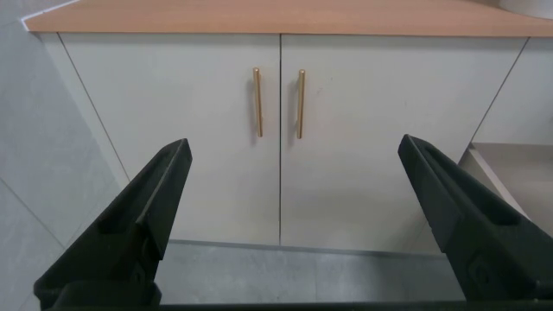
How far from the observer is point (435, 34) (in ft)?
1.40

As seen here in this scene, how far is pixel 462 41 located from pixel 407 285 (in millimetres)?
744

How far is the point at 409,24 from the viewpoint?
0.43 m

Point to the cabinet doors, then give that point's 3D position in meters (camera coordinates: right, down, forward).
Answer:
(276, 155), at (0.003, -0.008, 0.629)

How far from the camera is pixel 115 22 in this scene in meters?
0.46

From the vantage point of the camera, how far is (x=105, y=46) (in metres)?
0.49

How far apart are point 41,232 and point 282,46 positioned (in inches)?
22.39

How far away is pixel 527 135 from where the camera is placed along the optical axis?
548 millimetres

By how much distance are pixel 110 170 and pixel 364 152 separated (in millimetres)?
616

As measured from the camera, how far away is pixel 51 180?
0.54 metres

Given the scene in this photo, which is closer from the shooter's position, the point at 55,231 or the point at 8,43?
the point at 8,43

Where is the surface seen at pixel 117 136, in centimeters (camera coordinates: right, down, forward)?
(-35.5, -5.3, 62.6)

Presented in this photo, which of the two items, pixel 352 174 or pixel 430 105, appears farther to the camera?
pixel 352 174

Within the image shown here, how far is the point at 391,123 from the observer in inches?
21.62

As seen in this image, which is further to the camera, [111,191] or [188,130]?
[111,191]

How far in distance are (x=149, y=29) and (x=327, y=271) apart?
2.723ft

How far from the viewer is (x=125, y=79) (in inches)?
20.83

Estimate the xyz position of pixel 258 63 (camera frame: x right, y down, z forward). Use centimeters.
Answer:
(-2.9, -16.7, 48.6)
